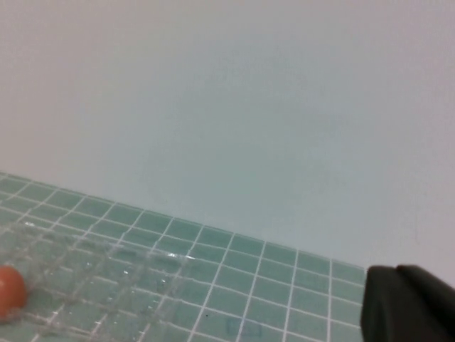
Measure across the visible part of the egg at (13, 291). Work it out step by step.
True size ~ 4.2 cm
Endpoints: (13, 268), (13, 310)
Size in pixels = 310 - 268 = 42 px
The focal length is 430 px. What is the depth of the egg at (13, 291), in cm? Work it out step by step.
Distance = focal length * true size / size in pixels = 430 * 4.2 / 42 = 43.0 cm
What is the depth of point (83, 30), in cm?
54.9
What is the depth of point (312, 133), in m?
0.532
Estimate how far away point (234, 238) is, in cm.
61.1
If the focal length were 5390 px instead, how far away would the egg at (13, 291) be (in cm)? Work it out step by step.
Distance = focal length * true size / size in pixels = 5390 * 4.2 / 42 = 539.0 cm
